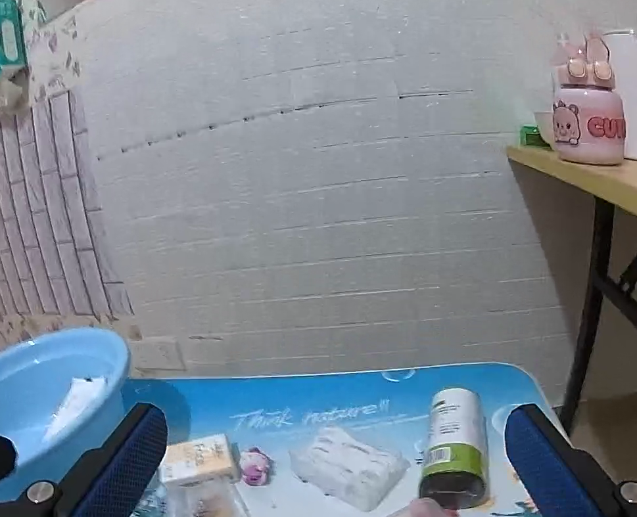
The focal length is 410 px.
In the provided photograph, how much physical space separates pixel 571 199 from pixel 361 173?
44.4 centimetres

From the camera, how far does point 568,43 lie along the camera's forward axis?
600mm

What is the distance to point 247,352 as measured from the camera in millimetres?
945

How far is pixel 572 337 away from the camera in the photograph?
0.809m

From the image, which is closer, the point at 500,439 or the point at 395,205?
the point at 500,439

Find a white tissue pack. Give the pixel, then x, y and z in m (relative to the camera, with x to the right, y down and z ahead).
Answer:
(350, 466), at (0.023, 0.159, 0.278)

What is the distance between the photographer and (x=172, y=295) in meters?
0.923

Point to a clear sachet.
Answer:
(208, 514)

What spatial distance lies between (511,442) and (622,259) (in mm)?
805

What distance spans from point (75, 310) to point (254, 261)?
23.36 inches

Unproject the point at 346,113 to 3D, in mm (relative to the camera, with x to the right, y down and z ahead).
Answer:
(50, -277, 729)

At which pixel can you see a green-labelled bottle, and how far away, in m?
(455, 451), 0.240 m

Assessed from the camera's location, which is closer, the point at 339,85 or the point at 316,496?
the point at 316,496

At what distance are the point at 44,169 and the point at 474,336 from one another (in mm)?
1147

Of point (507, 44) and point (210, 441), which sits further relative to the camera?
point (507, 44)

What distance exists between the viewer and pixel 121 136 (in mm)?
804

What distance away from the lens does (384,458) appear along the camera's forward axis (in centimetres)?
27.8

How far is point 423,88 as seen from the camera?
0.690m

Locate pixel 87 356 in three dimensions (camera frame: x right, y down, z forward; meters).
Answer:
(-0.265, 0.107, 0.395)

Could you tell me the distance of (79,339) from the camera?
0.400 m
